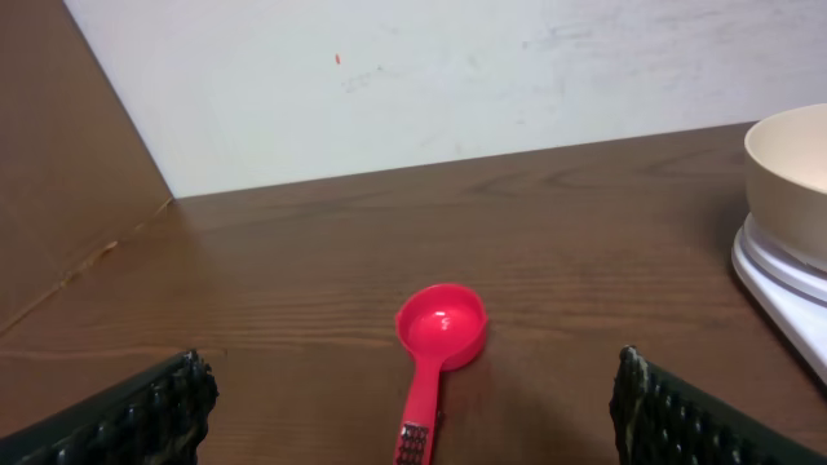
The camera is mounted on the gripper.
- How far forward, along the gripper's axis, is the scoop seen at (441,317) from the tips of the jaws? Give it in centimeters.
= 19.6
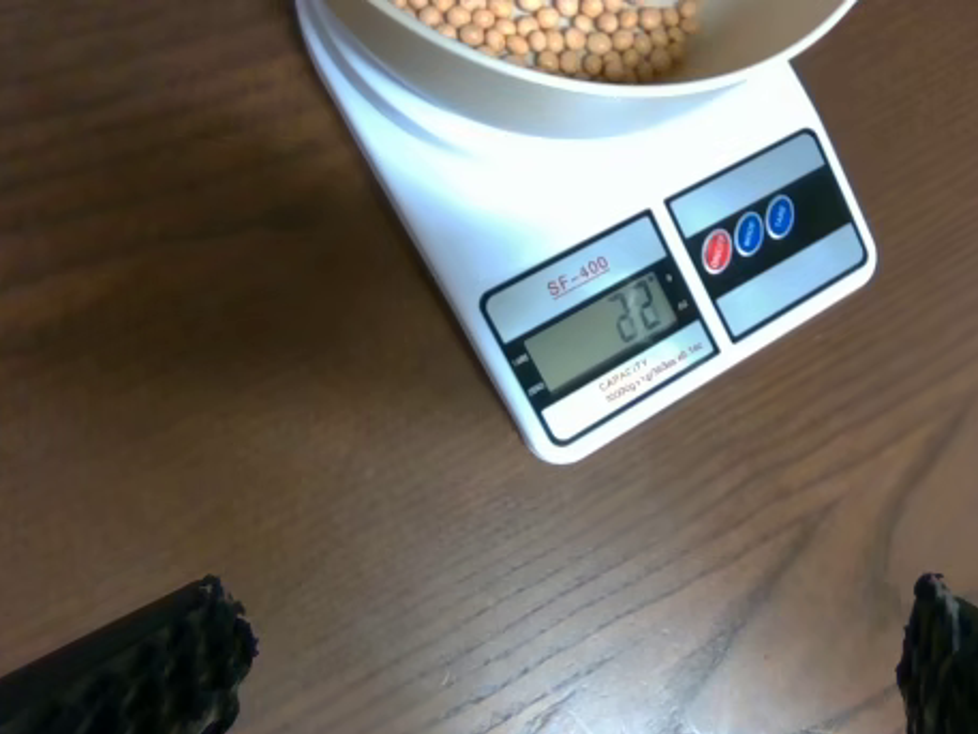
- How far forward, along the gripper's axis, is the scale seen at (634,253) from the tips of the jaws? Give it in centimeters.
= 15.7
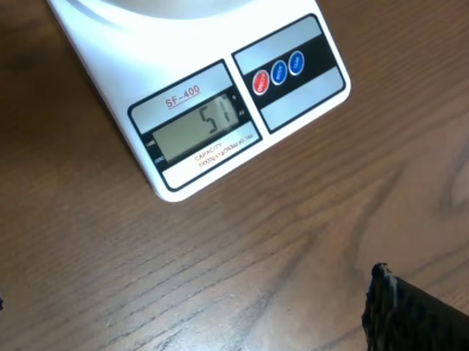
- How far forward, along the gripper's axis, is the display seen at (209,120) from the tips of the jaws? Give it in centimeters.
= 14.6
